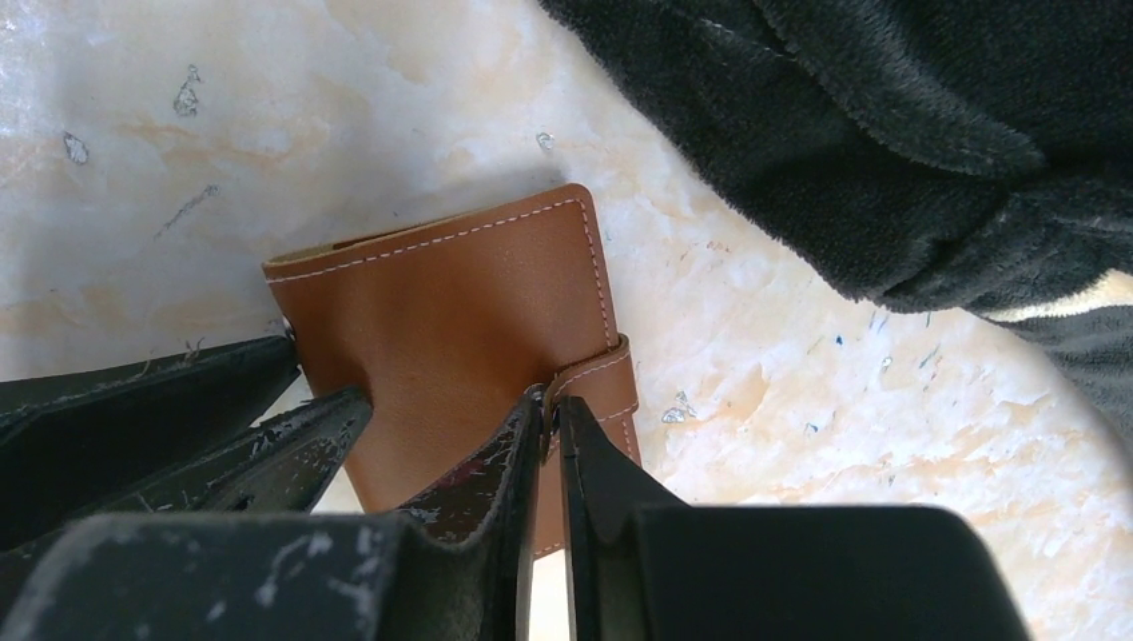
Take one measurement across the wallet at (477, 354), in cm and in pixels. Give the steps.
Physical size ≈ 7.8 cm
Endpoints: (316, 395), (615, 321)
Size in pixels = √((615 − 316)² + (395 − 321)²) = 308 px
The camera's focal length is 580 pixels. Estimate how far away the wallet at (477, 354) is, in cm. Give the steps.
Distance = focal length × physical size / size in pixels = 580 × 7.8 / 308 = 14.7 cm
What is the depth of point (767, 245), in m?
0.176
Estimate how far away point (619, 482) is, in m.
0.088
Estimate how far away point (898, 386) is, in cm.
21.5
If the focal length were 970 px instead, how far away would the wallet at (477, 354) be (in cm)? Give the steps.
Distance = focal length × physical size / size in pixels = 970 × 7.8 / 308 = 24.6 cm
